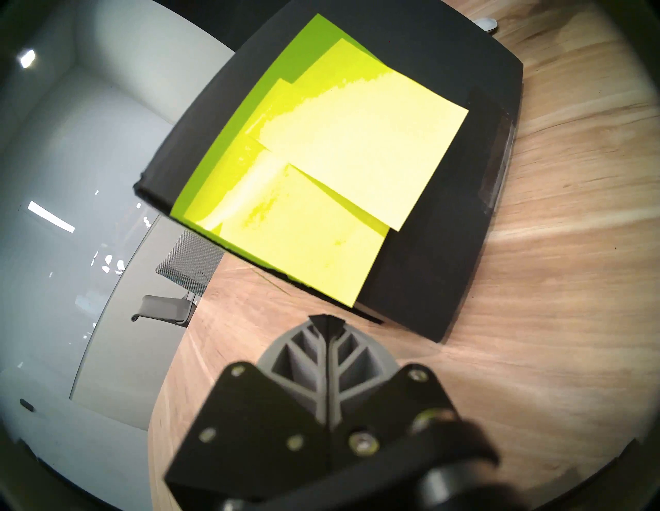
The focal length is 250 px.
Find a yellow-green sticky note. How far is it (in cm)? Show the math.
Pixel: (354, 123)
Edge pixels: (292, 85), (433, 171)
Apparent span = √((433 - 292)² + (171 - 85)²) = 165 px
True span ≈ 7.6 cm
Depth = focal length × true span / apparent span = 250 × 7.6 / 165 = 11.5 cm
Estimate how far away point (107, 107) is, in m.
1.964
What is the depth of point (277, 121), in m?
0.107
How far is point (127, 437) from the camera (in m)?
1.605
